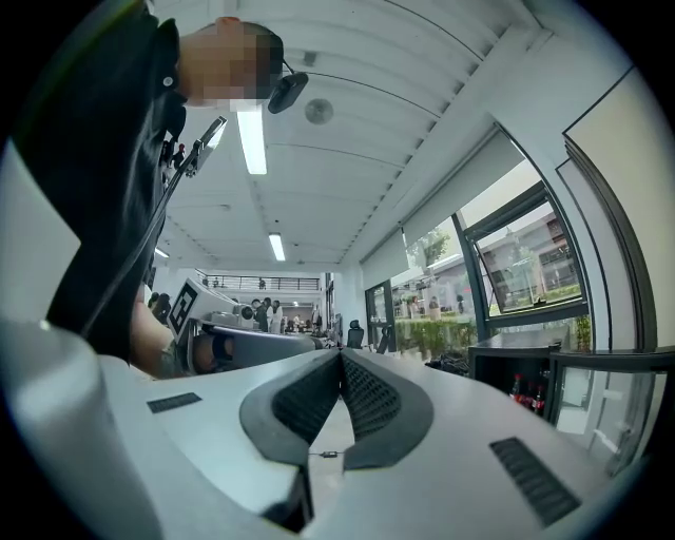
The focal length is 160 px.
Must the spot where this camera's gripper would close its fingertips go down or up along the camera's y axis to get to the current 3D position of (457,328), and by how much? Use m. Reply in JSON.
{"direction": "down", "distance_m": 0.591}

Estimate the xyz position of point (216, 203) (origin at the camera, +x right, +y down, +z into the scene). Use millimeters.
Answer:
(-1943, -1049, 2059)

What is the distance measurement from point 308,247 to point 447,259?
2.946 m

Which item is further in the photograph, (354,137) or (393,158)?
(393,158)

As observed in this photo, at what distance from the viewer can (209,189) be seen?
178.0 centimetres

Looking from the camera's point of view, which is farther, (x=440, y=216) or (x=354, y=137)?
(x=440, y=216)

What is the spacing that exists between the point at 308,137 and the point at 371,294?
3.098 metres

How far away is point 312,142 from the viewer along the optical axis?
1403mm

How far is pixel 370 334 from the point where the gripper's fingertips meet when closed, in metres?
3.644

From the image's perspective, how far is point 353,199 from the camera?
7.554 ft

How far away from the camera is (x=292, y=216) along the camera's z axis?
8.601 ft

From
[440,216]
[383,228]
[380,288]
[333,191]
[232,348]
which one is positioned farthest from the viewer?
[380,288]

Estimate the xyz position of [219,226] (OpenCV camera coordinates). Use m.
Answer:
(-2.310, -0.830, 2.614)

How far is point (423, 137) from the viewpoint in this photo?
129.9 cm

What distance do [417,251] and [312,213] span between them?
1.747m

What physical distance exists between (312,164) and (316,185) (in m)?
0.343

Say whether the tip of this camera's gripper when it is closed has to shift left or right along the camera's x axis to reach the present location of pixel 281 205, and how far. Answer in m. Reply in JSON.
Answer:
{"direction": "left", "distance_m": 0.905}

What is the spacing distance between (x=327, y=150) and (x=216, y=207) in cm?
200.2

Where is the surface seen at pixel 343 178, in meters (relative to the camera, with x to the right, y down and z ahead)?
(0.052, -1.173, 1.909)

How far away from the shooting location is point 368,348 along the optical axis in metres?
3.152

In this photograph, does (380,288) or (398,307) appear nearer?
(398,307)

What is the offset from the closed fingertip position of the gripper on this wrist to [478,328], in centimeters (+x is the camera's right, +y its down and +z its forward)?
(123.8, 47.5, 99.4)

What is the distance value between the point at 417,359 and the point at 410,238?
5.656ft

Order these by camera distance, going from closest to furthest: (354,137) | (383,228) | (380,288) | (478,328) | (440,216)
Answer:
(478,328), (354,137), (440,216), (383,228), (380,288)

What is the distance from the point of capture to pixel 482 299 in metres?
1.123

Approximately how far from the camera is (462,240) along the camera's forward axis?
1.329 m

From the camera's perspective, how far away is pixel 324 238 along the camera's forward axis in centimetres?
342.0
